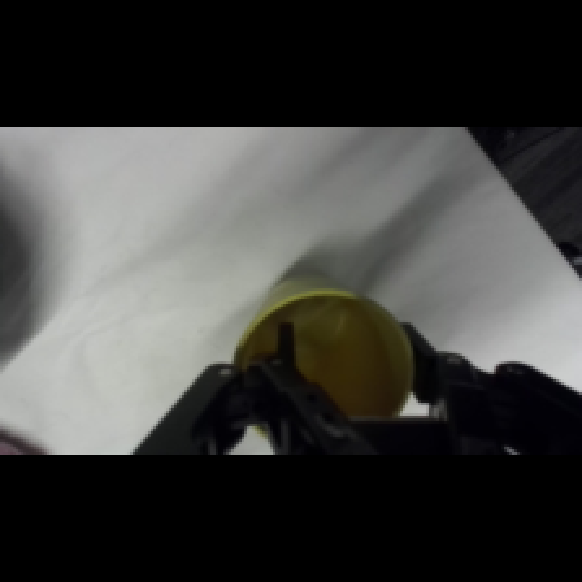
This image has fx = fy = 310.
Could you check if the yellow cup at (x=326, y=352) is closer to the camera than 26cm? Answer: Yes
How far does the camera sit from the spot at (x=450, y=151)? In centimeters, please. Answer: 18.8cm
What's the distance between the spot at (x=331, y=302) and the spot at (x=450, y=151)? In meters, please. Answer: 0.115m
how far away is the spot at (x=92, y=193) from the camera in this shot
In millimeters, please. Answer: 186mm
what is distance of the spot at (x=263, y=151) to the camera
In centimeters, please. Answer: 18.4cm
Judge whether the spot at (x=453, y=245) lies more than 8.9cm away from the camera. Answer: Yes
